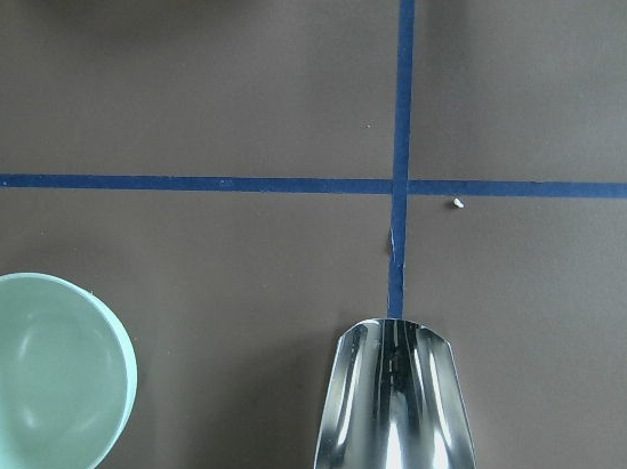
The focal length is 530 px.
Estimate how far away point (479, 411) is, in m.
0.34
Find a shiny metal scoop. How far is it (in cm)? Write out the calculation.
Pixel: (395, 438)
Edge pixels: (319, 433), (469, 433)
Span in the image = 469 - 319 = 150 px
Physical span ~ 9.2 cm
Distance = focal length * physical span / span in the image = 530 * 9.2 / 150 = 32.5 cm
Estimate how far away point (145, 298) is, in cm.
37.4
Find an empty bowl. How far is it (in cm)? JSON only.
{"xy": [30, 382], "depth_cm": 37.4}
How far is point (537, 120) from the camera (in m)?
0.35
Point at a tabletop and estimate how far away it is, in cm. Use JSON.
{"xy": [208, 93], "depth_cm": 37.3}
